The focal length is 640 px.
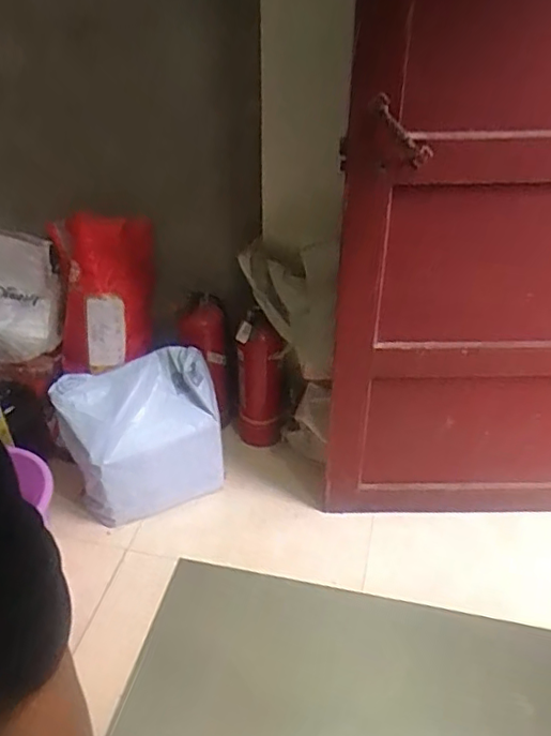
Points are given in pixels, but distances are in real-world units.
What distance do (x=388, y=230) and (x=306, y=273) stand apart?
0.34 meters

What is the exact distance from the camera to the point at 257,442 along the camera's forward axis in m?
1.89

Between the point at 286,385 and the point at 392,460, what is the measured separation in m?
0.34

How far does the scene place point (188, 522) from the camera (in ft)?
5.56

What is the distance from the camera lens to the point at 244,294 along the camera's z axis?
66.18 inches

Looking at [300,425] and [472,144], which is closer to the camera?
[472,144]

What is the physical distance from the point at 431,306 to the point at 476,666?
0.96 metres

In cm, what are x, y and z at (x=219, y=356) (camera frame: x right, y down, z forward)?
(-15.7, -3.3, 180.9)

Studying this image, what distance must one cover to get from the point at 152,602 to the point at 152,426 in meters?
0.47

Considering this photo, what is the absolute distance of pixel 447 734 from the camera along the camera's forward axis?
0.52 m

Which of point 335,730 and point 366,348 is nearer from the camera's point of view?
point 335,730

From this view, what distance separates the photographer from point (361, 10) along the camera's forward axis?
1025mm

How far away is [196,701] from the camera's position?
541 millimetres

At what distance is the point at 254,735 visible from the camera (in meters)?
0.53

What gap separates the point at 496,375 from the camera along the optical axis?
140.7 centimetres

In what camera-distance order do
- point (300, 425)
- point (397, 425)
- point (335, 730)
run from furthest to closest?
point (300, 425) → point (397, 425) → point (335, 730)

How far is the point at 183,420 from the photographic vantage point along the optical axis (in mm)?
1602

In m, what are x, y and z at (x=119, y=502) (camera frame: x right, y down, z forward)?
(-0.397, 0.343, 1.619)

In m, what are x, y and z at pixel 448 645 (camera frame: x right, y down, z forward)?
(0.157, 0.251, 0.577)

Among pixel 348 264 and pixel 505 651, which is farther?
pixel 348 264

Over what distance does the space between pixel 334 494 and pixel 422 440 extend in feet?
1.09

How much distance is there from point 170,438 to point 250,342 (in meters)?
0.34

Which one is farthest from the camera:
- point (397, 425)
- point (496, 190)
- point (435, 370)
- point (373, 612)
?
point (397, 425)
